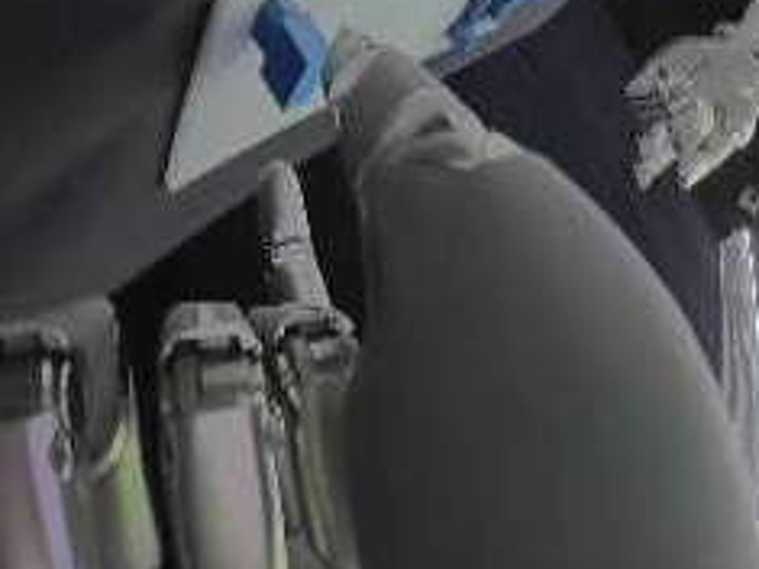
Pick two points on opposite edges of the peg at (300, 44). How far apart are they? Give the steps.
True span ≈ 2.3 cm
Endpoints: (258, 66), (325, 32)
Span in pixels = √((325 - 258)² + (66 - 32)²) = 75 px
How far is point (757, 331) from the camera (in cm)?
176.0
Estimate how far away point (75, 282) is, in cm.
18.5
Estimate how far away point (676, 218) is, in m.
1.886
